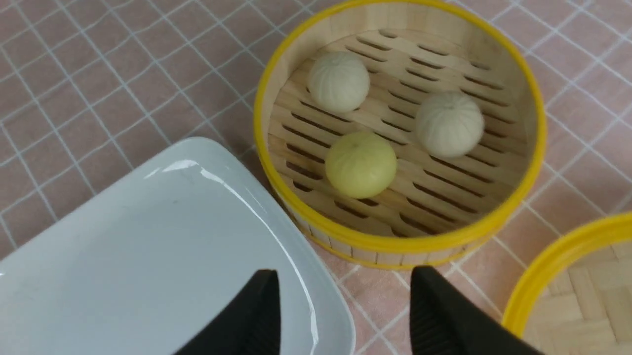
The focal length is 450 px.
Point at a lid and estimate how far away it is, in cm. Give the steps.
Pixel: (128, 275)
Edge pixels: (22, 246), (310, 246)
Apparent size = 310 - 22 = 288 px
Physical size ~ 24.1 cm
Depth = focal length * physical size / apparent size = 450 * 24.1 / 288 = 37.7 cm
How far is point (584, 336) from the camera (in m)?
0.31
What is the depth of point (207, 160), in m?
0.40
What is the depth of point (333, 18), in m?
0.40
